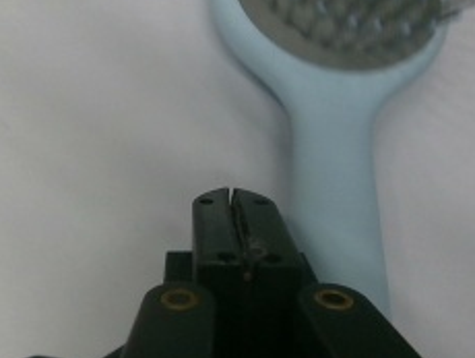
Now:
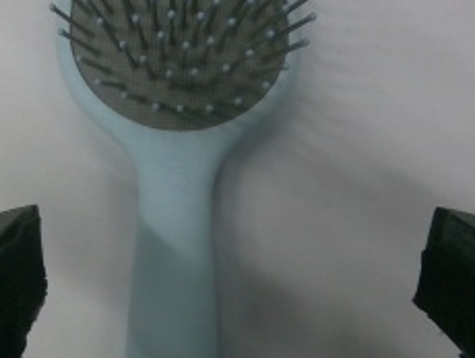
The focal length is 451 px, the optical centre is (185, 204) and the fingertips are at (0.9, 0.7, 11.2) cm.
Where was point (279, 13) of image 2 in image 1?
out of view
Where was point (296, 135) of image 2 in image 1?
[430, 105]
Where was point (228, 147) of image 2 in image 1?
[387, 93]
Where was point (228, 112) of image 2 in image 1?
[389, 58]
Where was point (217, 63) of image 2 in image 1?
[383, 9]
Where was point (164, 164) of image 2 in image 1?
[327, 101]
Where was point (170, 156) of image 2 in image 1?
[333, 93]
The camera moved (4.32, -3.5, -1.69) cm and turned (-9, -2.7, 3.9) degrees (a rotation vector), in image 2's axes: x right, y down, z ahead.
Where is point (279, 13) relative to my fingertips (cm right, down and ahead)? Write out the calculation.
In image 1: out of view, so can't triangulate
Depth ≈ 12.2 cm
Right of the camera = (x − centre x) × depth ÷ focal length = (279 − 185) × 12.2 ÷ 451 = 2.5 cm
Down from the camera = (y − centre y) × depth ÷ focal length = (13 − 204) × 12.2 ÷ 451 = -5.2 cm
Offset = (right, down, depth) − fingertips = (2.5, -5.2, 12.2) − (0.9, 0.7, 11.2) = (1.6, -5.9, 1.0) cm
Would closing now pinch that exact spot? no
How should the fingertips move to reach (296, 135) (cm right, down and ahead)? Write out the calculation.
In image 1: (430, 105)
Lens distortion: small
Corrected for the turn = (430, 105) rotated by (9, 2.7, -3.9) degrees = (462, 4)
Shift in x = 462 − 296 = 166 px
Pixels from centre = 462 − 185 = 277 px
Depth = (focal length × move right − pixels from centre × move ahead) ÷ shift = (451 × 4.32 − 277 × (-1.69)) ÷ 166 = (1948.32 − (-468.13)) ÷ 166 = 2416.45 ÷ 166 = 14.6 cm
Right of the camera = (x − centre x) × depth ÷ focal length = (296 − 185) × 14.6 ÷ 451 = 3.6 cm
Down from the camera = (y − centre y) × depth ÷ focal length = (135 − 204) × 14.6 ÷ 451 = -2.2 cm
Offset = (right, down, depth) − fingertips = (3.6, -2.2, 14.6) − (0.9, 0.7, 11.2) = (2.7, -2.9, 3.4) cm
Would closing now pinch that exact spot? no
